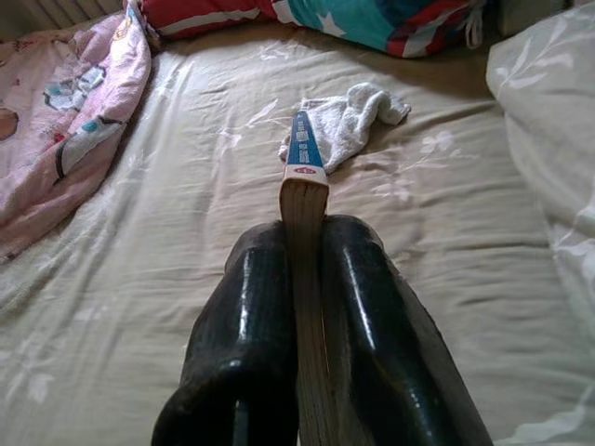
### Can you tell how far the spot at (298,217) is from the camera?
roughly 3.6 in

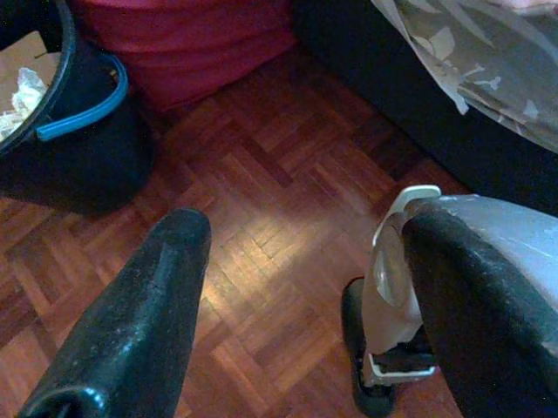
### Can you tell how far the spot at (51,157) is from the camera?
roughly 16.5 in

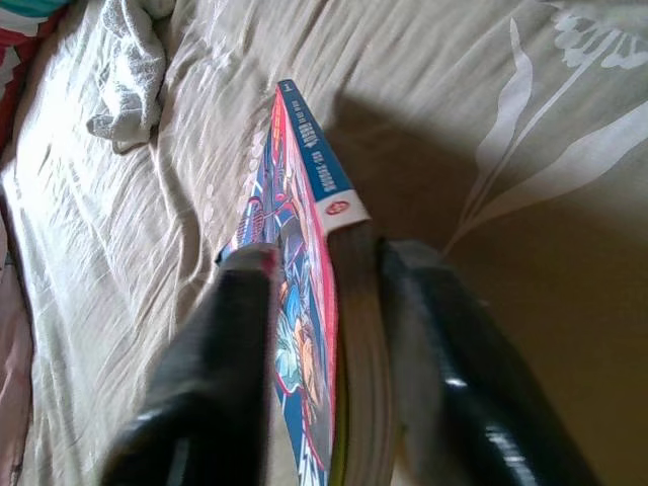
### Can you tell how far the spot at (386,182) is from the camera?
roughly 8.3 in

